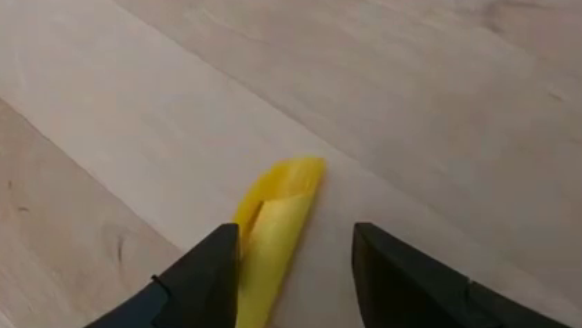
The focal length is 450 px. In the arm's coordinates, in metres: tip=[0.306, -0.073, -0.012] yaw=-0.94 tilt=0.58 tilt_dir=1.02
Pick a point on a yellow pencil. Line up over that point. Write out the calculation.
Yellow pencil: pixel (270, 240)
Going straight down, the gripper lands at: (294, 239)
Error right in the picture ≈ -0.005 m
Error up in the picture ≈ 0.000 m
Picture right, in the arm's axes = (cos(yaw), sin(yaw)) = (cos(-0.94), sin(-0.94)) = (0.590, -0.808)
Picture up, in the arm's axes = (-sin(yaw), cos(yaw)) = (0.808, 0.590)
Move = error right * picture right + error up * picture up = -0.005 * (0.590, -0.808) + 0.000 * (0.808, 0.590) = (-0.003, 0.004) m
Target = tip + move = (0.306, -0.073) + (-0.003, 0.004) = (0.303, -0.069) m
Length of the move = sqrt((-0.003)^2 + 0.004^2) = 0.005 m
Lined up before moving (within 0.02 m)? 0.005 < 0.02, so yes
